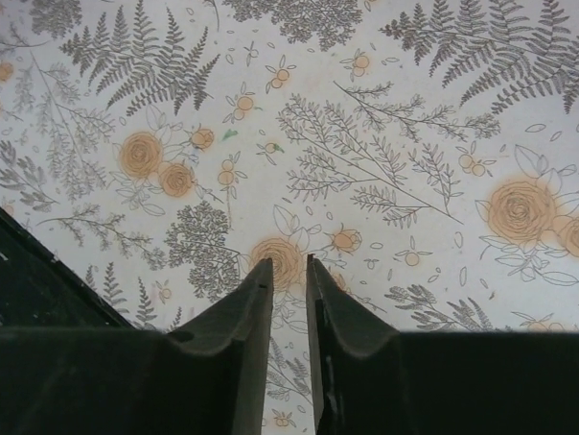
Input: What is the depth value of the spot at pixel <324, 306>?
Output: 3.8 in.
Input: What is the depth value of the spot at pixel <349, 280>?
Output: 10.5 in.
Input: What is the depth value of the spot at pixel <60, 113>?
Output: 13.2 in.
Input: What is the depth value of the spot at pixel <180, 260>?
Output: 11.7 in.
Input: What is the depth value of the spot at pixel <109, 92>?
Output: 12.9 in.
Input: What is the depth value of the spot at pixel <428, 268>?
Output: 10.1 in.
